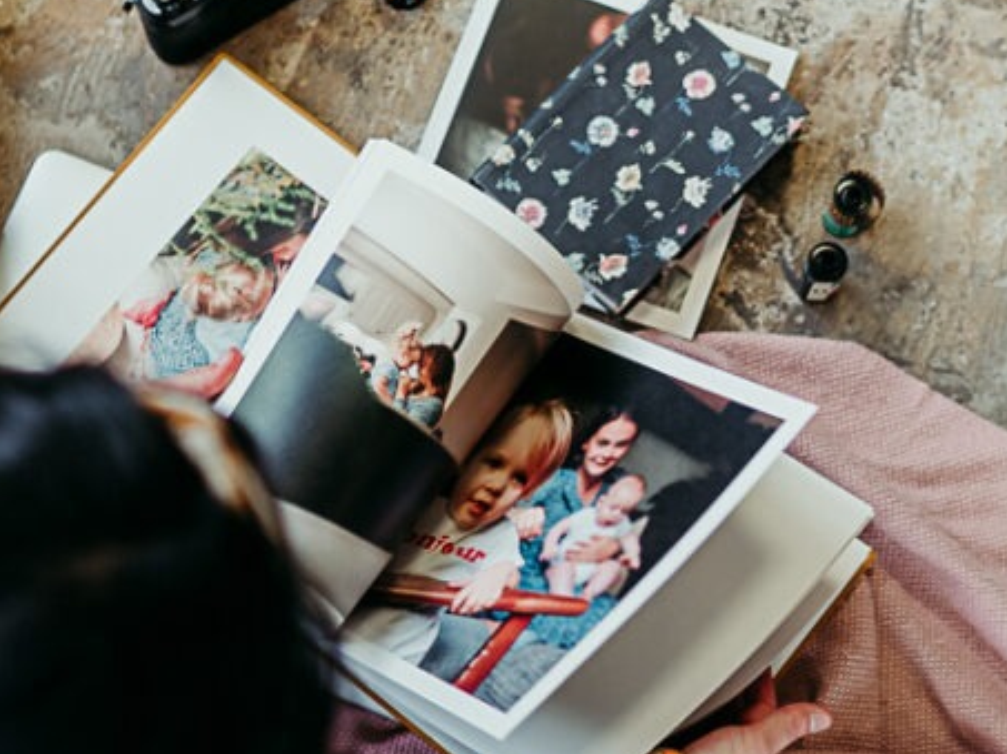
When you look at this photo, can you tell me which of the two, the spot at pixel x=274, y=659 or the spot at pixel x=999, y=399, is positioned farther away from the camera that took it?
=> the spot at pixel x=999, y=399
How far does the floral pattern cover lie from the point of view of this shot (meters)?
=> 1.25 m
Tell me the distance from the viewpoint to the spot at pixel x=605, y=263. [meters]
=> 1.25 m
